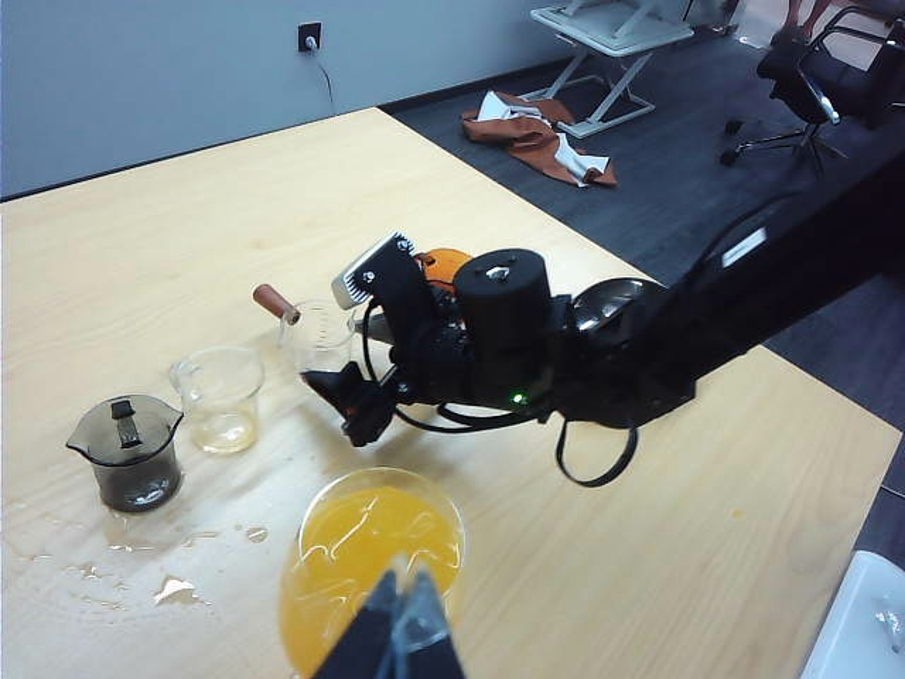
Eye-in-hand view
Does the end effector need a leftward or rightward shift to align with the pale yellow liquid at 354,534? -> left
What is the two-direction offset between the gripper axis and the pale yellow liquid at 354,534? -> left by 38 mm and down by 121 mm
